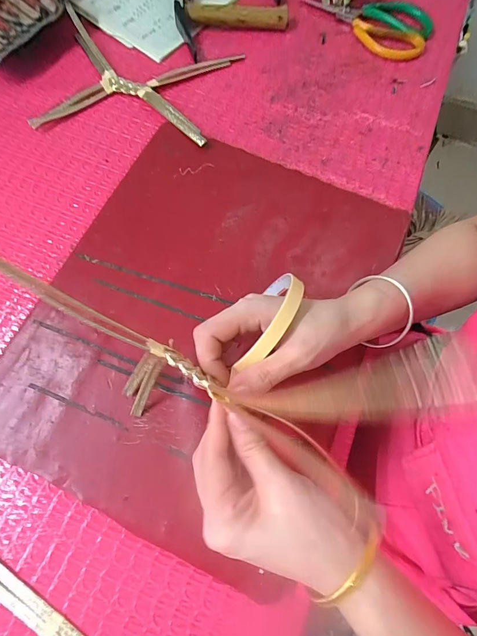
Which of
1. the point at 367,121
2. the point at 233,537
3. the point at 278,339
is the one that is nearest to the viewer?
the point at 233,537

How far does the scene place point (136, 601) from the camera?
0.241 meters

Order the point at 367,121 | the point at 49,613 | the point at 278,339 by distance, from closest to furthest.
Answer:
the point at 278,339
the point at 49,613
the point at 367,121

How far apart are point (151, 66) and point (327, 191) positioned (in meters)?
0.310

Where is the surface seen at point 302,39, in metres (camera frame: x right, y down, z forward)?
(0.090, -0.388, 0.520)

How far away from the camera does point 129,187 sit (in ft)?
1.258

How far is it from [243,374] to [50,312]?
0.222 meters

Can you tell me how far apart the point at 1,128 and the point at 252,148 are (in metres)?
0.317

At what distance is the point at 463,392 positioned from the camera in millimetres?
223

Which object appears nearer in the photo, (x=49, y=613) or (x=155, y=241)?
(x=49, y=613)

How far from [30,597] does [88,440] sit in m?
0.130

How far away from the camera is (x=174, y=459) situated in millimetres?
268

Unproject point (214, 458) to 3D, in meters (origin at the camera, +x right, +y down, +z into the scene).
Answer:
(-0.013, 0.078, 0.171)

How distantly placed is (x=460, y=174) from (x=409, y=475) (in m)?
1.606

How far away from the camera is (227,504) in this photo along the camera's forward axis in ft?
0.517

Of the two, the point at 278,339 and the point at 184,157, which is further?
the point at 184,157

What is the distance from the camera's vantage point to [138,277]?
33.7 cm

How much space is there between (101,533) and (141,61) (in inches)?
22.96

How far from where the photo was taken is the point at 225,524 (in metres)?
0.153

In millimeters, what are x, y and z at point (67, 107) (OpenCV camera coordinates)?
(-215, -257, 441)

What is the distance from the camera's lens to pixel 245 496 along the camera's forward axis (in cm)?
16.4

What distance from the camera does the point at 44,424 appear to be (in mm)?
275

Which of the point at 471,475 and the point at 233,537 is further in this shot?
the point at 471,475
